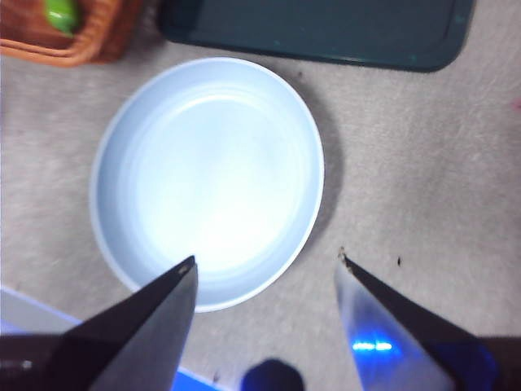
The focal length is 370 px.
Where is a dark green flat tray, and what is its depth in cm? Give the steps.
Pixel: (317, 33)
Opposite edges: (164, 36), (466, 36)
Apparent size = 466 - 164 = 302 px
Actual size ≈ 25.6 cm
Depth = focal length * actual size / apparent size = 370 * 25.6 / 302 = 31.4 cm
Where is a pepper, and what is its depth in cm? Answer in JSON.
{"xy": [61, 13], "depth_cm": 34.8}
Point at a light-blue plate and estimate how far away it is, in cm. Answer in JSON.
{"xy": [207, 174], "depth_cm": 31.3}
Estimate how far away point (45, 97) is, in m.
0.385
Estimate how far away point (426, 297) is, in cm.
24.8
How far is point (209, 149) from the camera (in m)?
0.317
